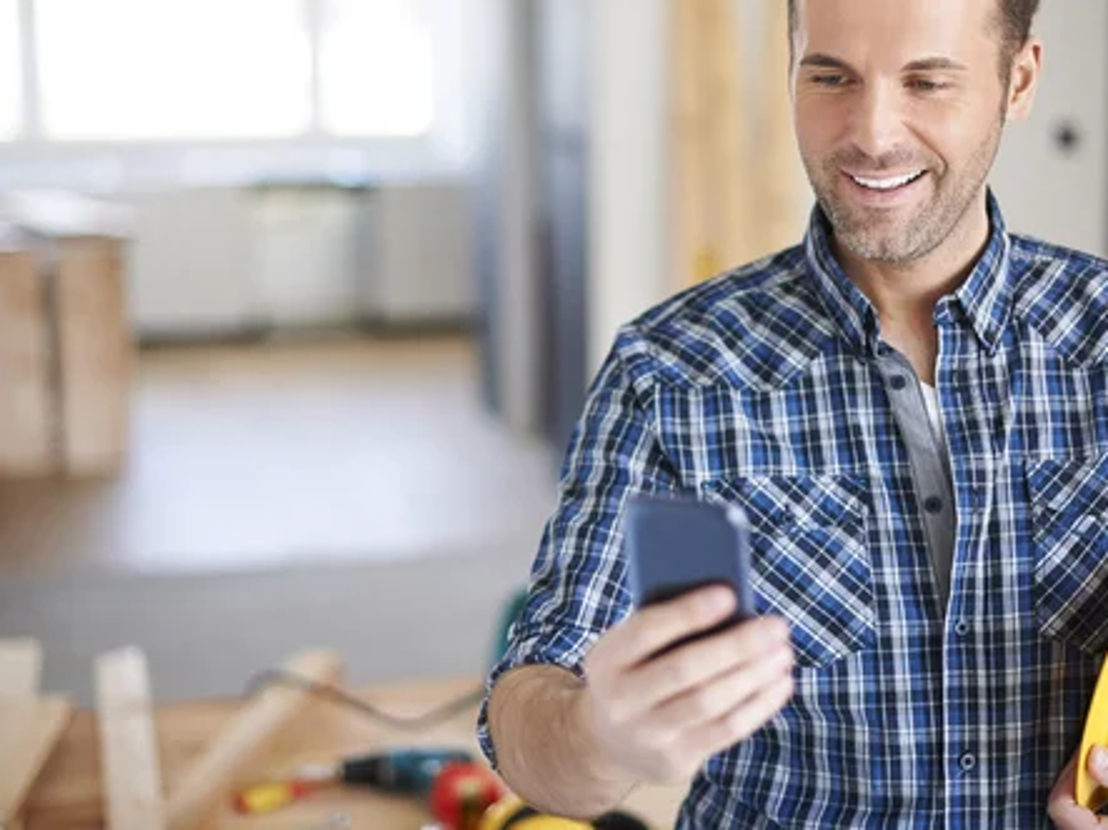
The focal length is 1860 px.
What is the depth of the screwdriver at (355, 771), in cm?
227.7
